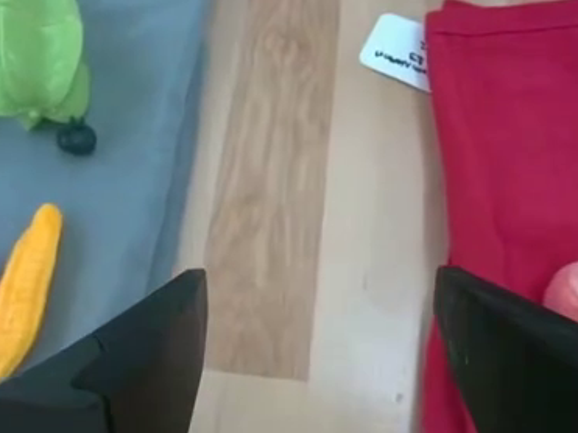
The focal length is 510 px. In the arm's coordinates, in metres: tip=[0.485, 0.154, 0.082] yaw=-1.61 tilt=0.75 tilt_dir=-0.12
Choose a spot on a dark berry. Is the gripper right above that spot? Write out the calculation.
Dark berry: pixel (75, 139)
Spot straight below the gripper: (283, 338)
Gap right in the image ≈ -0.086 m
Gap up in the image ≈ 0.076 m
Image right, in the arm's axes = (cos(yaw), sin(yaw)) = (cos(-1.61), sin(-1.61)) = (-0.039, -0.999)
Image up, in the arm's axes = (-sin(yaw), cos(yaw)) = (0.999, -0.039)
Move = gap right * image right + gap up * image up = -0.086 * (-0.039, -0.999) + 0.076 * (0.999, -0.039) = (0.079, 0.083) m
Target = tip + move = (0.485, 0.154) + (0.079, 0.083) = (0.564, 0.237) m
Distance to move = sqrt(0.079^2 + 0.083^2) = 0.115 m
Lined up (within 0.02 m)? 0.115 >= 0.02, so no
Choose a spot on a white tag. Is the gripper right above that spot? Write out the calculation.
White tag: pixel (399, 44)
Spot straight below the gripper: (283, 338)
Gap right in the image ≈ 0.059 m
Gap up in the image ≈ 0.140 m
Image right, in the arm's axes = (cos(yaw), sin(yaw)) = (cos(-1.61), sin(-1.61)) = (-0.039, -0.999)
Image up, in the arm's axes = (-sin(yaw), cos(yaw)) = (0.999, -0.039)
Move = gap right * image right + gap up * image up = 0.059 * (-0.039, -0.999) + 0.140 * (0.999, -0.039) = (0.138, -0.064) m
Target = tip + move = (0.485, 0.154) + (0.138, -0.064) = (0.623, 0.090) m
Distance to move = sqrt(0.138^2 + (-0.064)^2) = 0.152 m
Lined up (within 0.02 m)? 0.152 >= 0.02, so no
